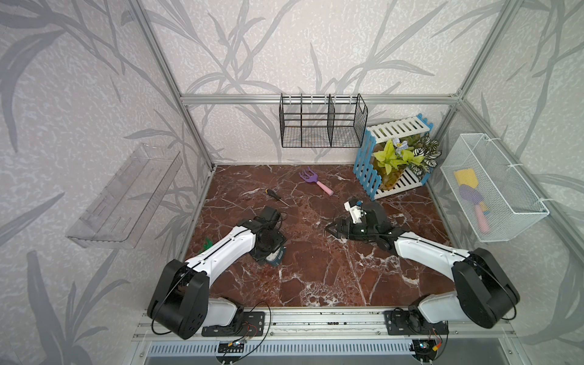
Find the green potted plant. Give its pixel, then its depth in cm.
(416, 154), 89.9 cm
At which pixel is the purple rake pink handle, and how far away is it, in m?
(311, 176), 1.181 m
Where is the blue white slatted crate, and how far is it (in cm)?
(366, 167), 105.3 cm
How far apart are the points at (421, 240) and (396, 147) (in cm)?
43.8
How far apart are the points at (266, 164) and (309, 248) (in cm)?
55.1
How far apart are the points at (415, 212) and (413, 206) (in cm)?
3.7
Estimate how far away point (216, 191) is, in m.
1.12
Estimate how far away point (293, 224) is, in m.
0.99
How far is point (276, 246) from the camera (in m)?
0.78
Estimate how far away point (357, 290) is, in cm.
82.2
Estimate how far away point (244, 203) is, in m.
1.07
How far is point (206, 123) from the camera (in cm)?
107.0
